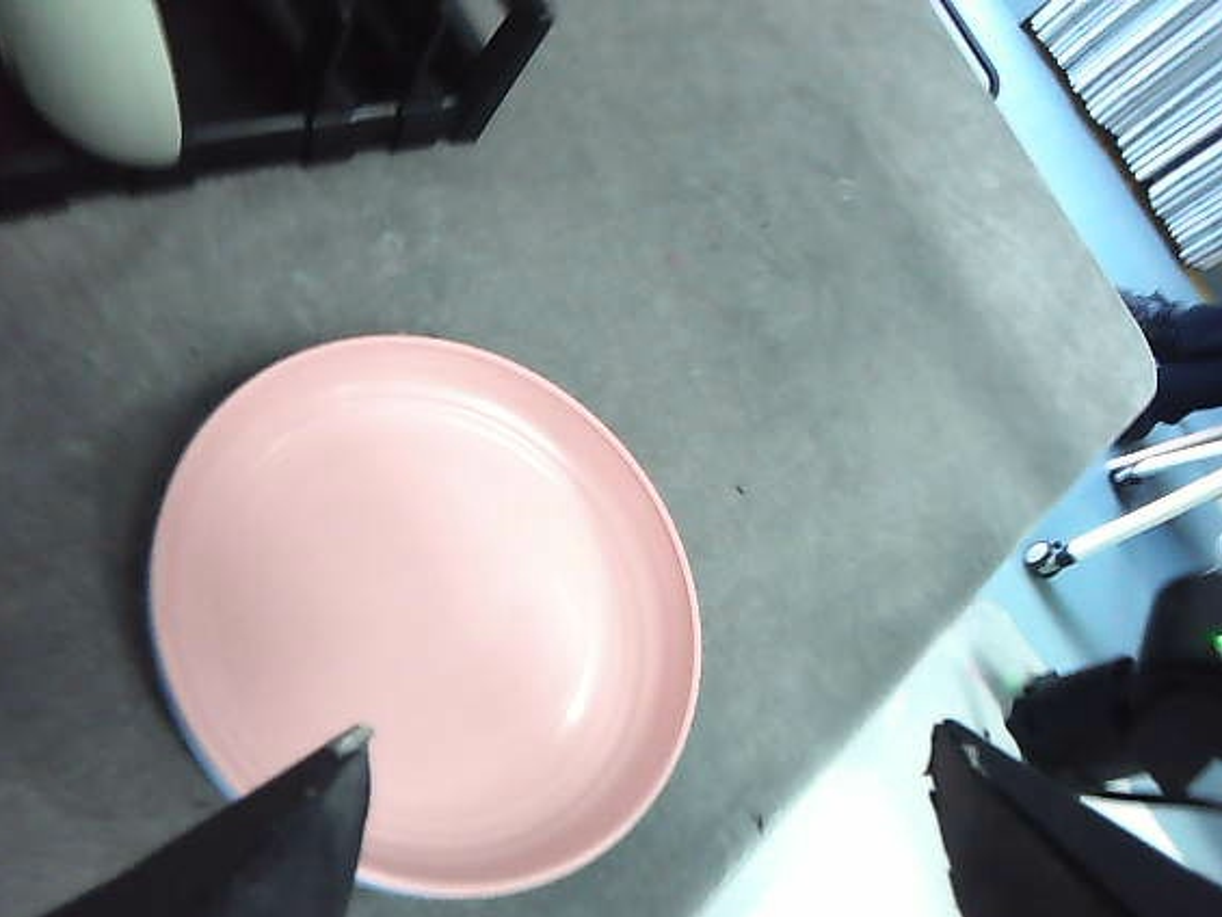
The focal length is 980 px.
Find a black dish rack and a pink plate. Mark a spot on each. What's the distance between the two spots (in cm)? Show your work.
Black dish rack: at (286, 81), depth ≈ 40.4 cm
Pink plate: at (412, 546), depth ≈ 37.1 cm
Offset across the image ≈ 19.9 cm
Depth offset = 40.4 − 37.1 = 3.3 cm
Distance = √(offset across the image² + depth offset²) = √(19.9² + 3.3²) = 20.2 cm
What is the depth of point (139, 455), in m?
0.333
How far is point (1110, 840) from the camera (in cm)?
9.0
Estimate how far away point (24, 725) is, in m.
0.286
